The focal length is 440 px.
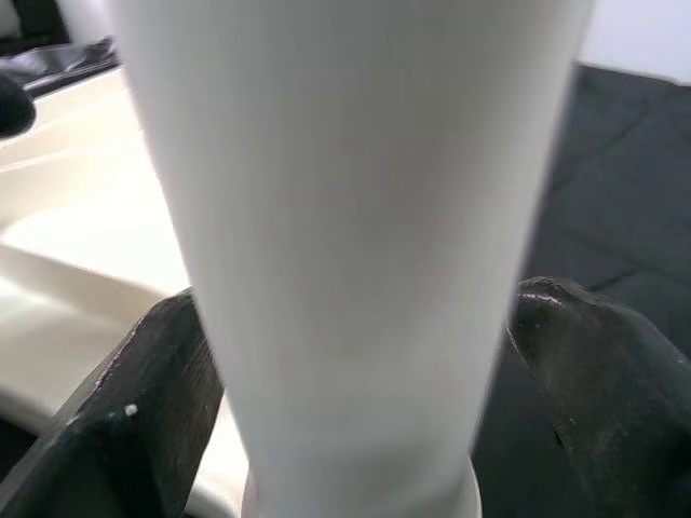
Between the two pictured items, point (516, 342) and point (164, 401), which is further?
point (516, 342)

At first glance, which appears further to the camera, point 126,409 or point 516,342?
point 516,342

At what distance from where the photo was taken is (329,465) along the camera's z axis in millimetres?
66

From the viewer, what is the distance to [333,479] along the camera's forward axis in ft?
0.220

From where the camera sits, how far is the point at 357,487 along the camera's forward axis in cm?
6.8

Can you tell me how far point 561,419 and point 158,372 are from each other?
0.072 metres

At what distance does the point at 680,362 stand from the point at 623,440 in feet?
0.046

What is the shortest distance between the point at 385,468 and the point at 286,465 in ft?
0.053

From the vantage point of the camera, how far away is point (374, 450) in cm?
6.4

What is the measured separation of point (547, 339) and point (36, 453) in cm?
8.3

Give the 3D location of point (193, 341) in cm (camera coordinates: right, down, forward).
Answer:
(-2.4, 1.4, 6.8)

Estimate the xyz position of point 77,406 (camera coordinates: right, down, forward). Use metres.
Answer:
(-0.036, 0.020, 0.058)

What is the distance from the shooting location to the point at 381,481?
68mm

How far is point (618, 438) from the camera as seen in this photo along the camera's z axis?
0.212 ft

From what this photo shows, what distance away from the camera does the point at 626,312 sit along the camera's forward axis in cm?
7.0

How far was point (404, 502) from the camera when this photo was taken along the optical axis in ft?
0.245

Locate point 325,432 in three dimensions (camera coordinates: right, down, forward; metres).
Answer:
(-0.003, 0.026, 0.063)

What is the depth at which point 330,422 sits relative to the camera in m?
0.062
